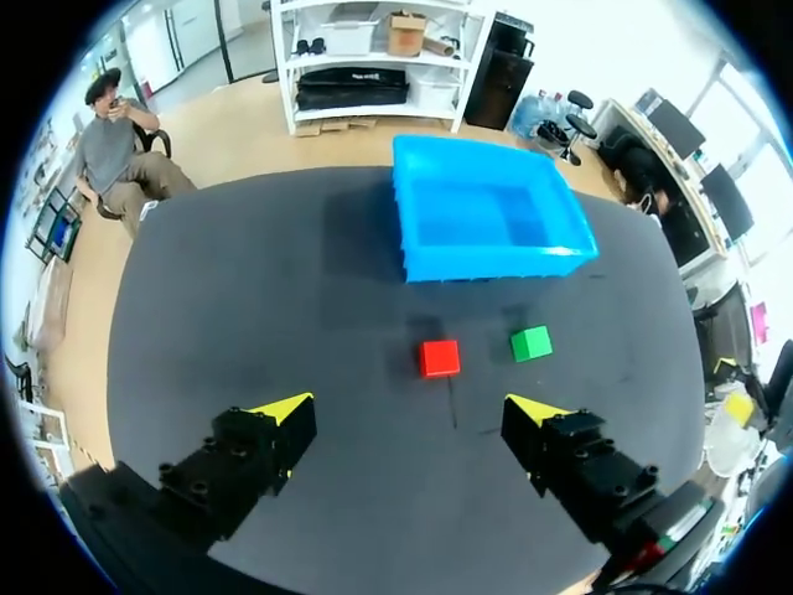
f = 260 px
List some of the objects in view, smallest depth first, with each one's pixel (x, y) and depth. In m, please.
1. red cube: [438, 358]; 0.219 m
2. green cube: [534, 342]; 0.236 m
3. blue plastic bin: [468, 210]; 0.314 m
4. black bag: [338, 87]; 1.135 m
5. white plastic box: [431, 88]; 1.185 m
6. black stool: [579, 125]; 1.308 m
7. white metal shelf: [408, 109]; 1.322 m
8. large water bottle: [530, 110]; 1.382 m

